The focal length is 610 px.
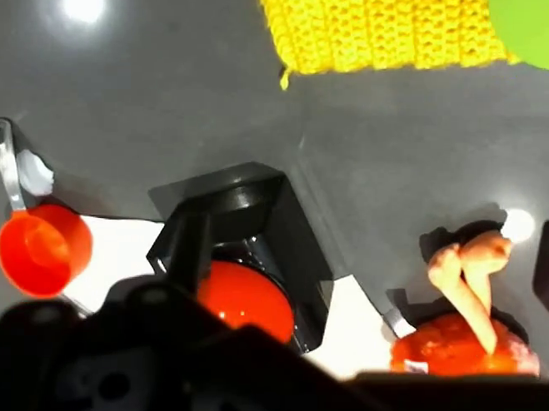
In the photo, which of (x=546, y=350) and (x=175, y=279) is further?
(x=546, y=350)

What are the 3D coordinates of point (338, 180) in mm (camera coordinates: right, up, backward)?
(46, 18, -440)

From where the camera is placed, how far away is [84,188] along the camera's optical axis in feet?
1.649

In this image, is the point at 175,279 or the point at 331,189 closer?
the point at 175,279

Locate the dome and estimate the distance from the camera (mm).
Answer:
(247, 300), 391 mm

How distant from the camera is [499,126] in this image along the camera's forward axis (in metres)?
0.390

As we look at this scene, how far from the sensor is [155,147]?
462 millimetres

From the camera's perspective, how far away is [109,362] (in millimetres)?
112

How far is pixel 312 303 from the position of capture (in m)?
0.437

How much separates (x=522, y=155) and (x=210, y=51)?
0.216m

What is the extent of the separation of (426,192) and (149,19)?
0.225 m

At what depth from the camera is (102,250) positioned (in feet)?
1.751

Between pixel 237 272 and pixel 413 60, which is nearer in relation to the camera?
pixel 413 60

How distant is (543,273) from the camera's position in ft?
0.526

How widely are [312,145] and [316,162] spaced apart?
14 mm

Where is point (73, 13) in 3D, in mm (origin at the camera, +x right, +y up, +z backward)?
(-139, 133, -415)

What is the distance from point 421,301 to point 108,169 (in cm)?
26.8

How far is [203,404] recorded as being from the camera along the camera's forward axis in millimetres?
96
